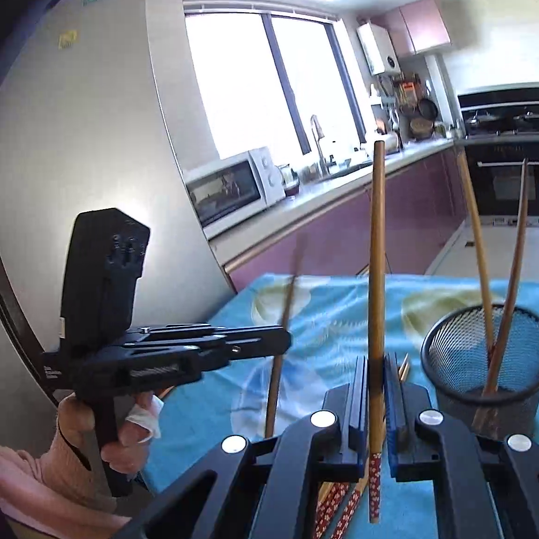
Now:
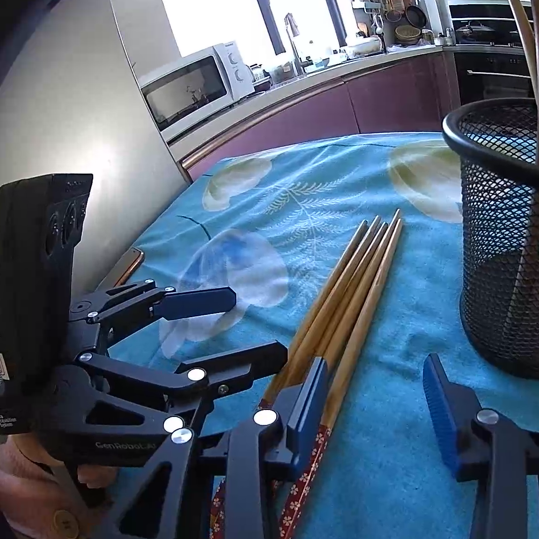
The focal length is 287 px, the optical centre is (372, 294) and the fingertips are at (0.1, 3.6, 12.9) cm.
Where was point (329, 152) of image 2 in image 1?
[357, 293]
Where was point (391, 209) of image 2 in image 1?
[402, 353]
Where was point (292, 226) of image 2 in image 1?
[332, 360]
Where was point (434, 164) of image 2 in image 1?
[435, 313]
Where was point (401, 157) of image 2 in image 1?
[411, 304]
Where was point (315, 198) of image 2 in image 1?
[348, 337]
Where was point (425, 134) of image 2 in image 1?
[431, 280]
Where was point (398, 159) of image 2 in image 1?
[409, 306]
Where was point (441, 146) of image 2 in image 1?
[440, 294]
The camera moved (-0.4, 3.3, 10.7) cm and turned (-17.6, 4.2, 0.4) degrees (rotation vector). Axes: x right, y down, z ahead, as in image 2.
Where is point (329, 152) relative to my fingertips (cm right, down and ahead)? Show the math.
In image 1: (357, 293)
Lens distortion: too large to triangulate
Estimated depth: about 29.7 cm
Right of the camera: about -4.9 cm
Down from the camera: about -16.3 cm
Offset = (right, down, depth) - fingertips = (-4.9, -16.3, 29.7) - (0.1, 3.6, 12.9) = (-5.0, -19.9, 16.8) cm
Between the fingers? no
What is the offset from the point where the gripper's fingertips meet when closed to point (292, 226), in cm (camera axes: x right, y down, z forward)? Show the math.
In image 1: (332, 360)
Lens distortion: too large to triangulate
Estimated depth: about 23.3 cm
Right of the camera: about -6.9 cm
Down from the camera: about -5.8 cm
Offset = (right, down, depth) - fingertips = (-6.9, -5.8, 23.3) - (0.1, 3.6, 12.9) = (-7.0, -9.4, 10.4) cm
Between the fingers? no
